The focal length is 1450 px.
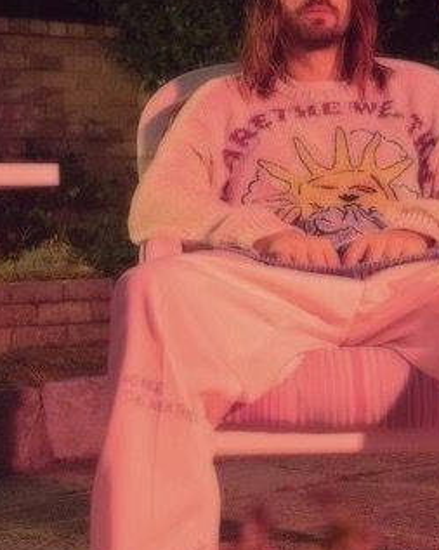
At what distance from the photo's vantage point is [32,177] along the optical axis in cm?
202

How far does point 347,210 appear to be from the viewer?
8.18ft

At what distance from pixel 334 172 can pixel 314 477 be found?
181cm

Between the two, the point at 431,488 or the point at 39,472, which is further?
the point at 39,472

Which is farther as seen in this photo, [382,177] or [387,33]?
[387,33]

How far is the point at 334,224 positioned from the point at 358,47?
42 centimetres

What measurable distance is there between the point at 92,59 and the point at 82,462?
4181 millimetres

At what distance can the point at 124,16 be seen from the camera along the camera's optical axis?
31.1ft

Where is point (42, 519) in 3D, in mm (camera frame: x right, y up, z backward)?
(-469, -652, -3930)

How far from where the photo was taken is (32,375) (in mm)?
5229

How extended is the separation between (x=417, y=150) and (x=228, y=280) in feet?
2.13

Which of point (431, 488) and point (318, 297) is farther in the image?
point (431, 488)

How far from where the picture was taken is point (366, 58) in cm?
270

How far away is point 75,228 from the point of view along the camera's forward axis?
813 centimetres

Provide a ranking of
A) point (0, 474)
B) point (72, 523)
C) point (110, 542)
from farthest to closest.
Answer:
point (0, 474) > point (72, 523) > point (110, 542)

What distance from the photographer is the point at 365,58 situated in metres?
2.70

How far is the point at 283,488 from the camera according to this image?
406 cm

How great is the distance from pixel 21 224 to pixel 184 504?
6020 millimetres

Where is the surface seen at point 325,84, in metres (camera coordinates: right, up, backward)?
(0.20, 0.35, -2.68)

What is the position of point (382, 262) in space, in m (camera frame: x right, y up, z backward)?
(0.25, 0.02, -2.25)

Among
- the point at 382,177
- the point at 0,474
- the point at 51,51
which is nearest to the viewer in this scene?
the point at 382,177

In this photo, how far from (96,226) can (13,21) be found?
1.36 m

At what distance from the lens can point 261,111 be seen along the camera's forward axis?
8.61 feet
